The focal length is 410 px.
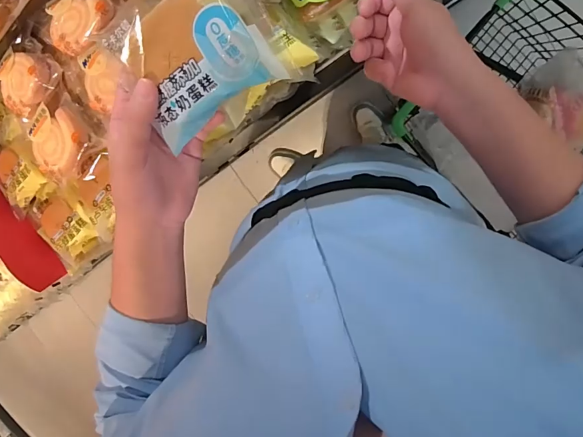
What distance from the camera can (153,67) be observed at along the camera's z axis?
0.862 ft

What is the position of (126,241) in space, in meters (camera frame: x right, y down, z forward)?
(-0.137, 0.024, 0.325)

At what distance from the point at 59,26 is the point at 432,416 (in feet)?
1.605

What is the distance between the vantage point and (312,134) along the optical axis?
1.428 meters

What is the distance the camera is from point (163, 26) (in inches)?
9.67

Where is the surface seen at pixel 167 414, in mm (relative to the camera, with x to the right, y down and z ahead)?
(-95, 154, 281)

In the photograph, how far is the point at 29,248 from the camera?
49.5cm

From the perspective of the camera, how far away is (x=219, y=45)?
0.781 ft

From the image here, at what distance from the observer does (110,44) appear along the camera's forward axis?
0.254m

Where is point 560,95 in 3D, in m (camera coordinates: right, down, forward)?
(0.564, -0.235, 0.699)

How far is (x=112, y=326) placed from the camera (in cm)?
35.8

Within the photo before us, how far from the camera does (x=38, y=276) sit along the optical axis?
48.0cm

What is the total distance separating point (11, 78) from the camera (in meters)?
0.400
